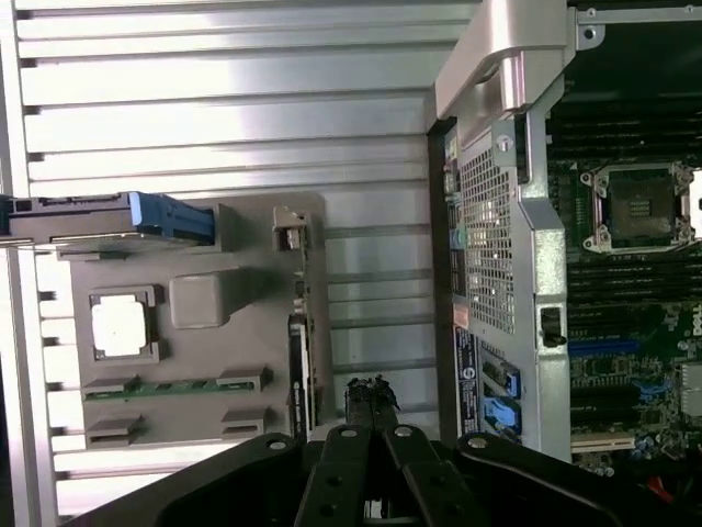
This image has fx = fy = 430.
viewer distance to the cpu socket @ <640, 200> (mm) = 363
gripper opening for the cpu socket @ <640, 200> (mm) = 82
